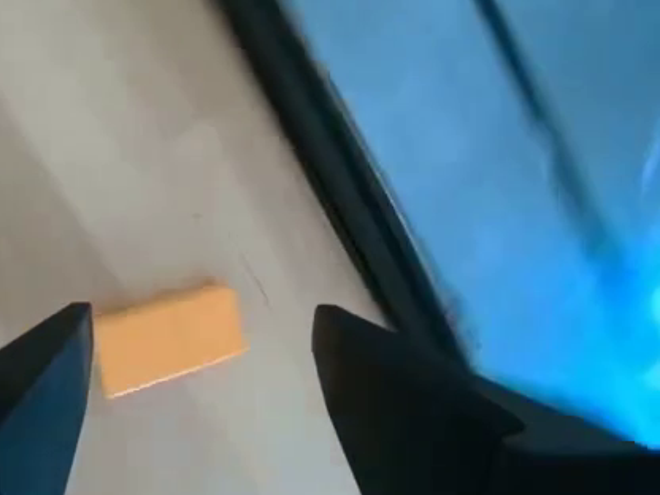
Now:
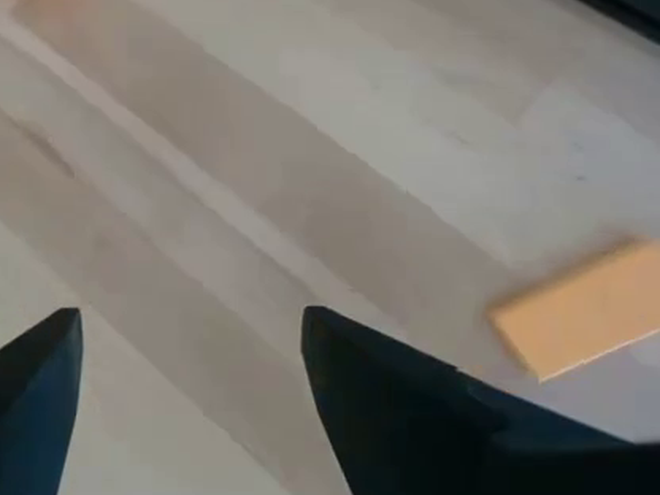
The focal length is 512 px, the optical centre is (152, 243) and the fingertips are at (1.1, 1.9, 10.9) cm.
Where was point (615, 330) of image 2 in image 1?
[182, 359]
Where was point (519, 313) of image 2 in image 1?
[117, 327]
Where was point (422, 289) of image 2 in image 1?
[34, 283]
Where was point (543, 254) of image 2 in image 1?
[152, 277]
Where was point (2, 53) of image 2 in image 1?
out of view
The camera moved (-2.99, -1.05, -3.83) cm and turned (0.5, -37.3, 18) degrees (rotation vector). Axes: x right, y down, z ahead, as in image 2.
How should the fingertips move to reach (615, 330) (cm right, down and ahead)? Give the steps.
Match in image 1: (182, 359)
Lens distortion: small, but the shift is too small to rely on once the turn is undone
Depth by eye ~ 20.2 cm
Right of the camera ~ 18.5 cm
Down from the camera ~ 3.5 cm
Offset = (right, down, depth) - fingertips = (18.5, 3.5, 20.2) - (1.1, 1.9, 10.9) = (17.4, 1.6, 9.3) cm
If I closed now, would that point be between the fingertips? no
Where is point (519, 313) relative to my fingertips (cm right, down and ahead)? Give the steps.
Match in image 1: (117, 327)
Lens distortion: small
Corrected for the turn = (117, 327) rotated by (-0.5, 37.3, -18) degrees = (522, 297)
Parallax in y = 297 - 313 = -16 px
Pixels from centre = 297 - 243 = 54 px
Depth = (focal length * move down - pixels from centre * move ahead) / parallax = (512 * (-1.05) - 54 * (-3.83)) / (-16) = (-537.6 - (-206.82)) / (-16) = -330.78 / (-16) = 20.7 cm
Right of the camera ~ 15.0 cm
Down from the camera ~ 2.9 cm
Offset = (right, down, depth) - fingertips = (15.0, 2.9, 20.7) - (1.1, 1.9, 10.9) = (13.9, 1.0, 9.8) cm
If I closed now, would that point be between the fingertips? no
